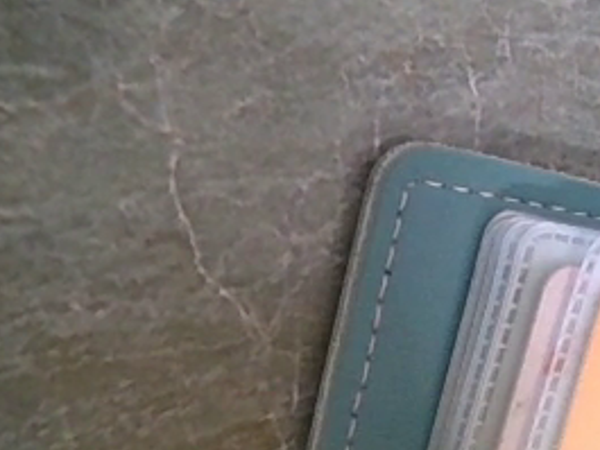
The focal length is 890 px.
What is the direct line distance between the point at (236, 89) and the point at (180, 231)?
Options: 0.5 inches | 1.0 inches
0.5 inches

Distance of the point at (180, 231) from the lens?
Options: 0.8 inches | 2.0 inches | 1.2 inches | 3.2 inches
3.2 inches

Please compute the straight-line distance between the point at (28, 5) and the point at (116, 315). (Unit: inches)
1.1 inches.

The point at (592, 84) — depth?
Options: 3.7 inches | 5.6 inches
3.7 inches

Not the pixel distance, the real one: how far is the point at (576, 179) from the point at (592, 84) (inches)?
0.4 inches.

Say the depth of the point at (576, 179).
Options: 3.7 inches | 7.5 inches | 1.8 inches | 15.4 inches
3.7 inches

